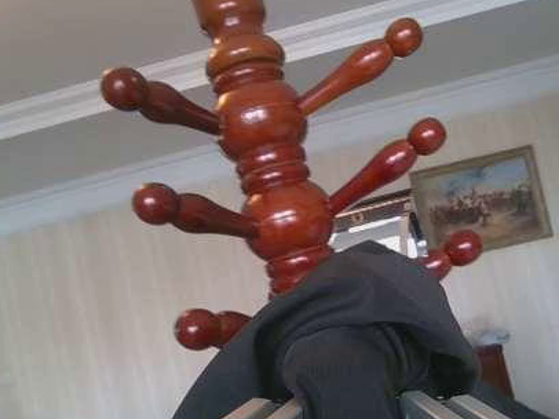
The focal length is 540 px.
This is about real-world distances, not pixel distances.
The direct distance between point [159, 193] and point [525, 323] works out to 3.46 meters.
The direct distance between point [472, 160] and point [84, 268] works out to 2.68 meters.
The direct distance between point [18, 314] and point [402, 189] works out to 2.72 meters.
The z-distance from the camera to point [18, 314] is 3.76 meters.
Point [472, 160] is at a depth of 3.49 meters.
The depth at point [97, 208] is 3.79 meters.
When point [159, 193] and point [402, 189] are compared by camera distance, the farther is point [402, 189].
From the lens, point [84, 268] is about 3.75 meters away.
